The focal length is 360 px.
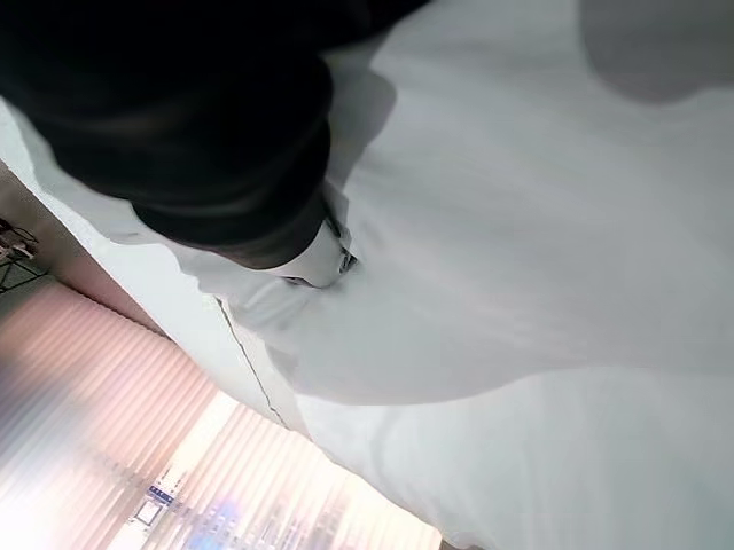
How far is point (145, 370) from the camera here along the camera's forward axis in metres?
2.072
